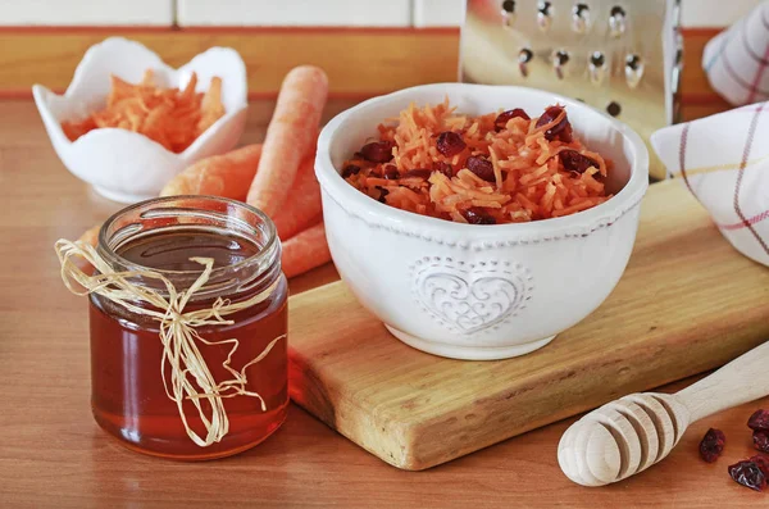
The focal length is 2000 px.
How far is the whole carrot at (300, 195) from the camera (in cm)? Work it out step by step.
Endpoints: (314, 158), (276, 228)
Physical span ≈ 3.5 cm
Span in pixels = √((314 - 276)² + (228 - 158)²) = 80 px
Distance = focal length · physical span / span in pixels = 2000 · 3.5 / 80 = 87.5 cm
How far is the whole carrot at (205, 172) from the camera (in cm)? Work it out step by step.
Endpoints: (163, 188), (248, 192)
Physical span ≈ 3.8 cm
Span in pixels = √((248 - 163)² + (192 - 188)²) = 85 px
Distance = focal length · physical span / span in pixels = 2000 · 3.8 / 85 = 89.4 cm
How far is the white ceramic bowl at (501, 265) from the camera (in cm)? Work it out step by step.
Endpoints: (314, 173), (648, 173)
Physical span ≈ 12.4 cm
Span in pixels = 648 - 314 = 334 px
Distance = focal length · physical span / span in pixels = 2000 · 12.4 / 334 = 74.3 cm
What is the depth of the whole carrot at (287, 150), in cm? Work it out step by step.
Endpoints: (312, 66), (267, 215)
Physical span ≈ 7.1 cm
Span in pixels = √((312 - 267)² + (215 - 66)²) = 156 px
Distance = focal length · physical span / span in pixels = 2000 · 7.1 / 156 = 91.0 cm
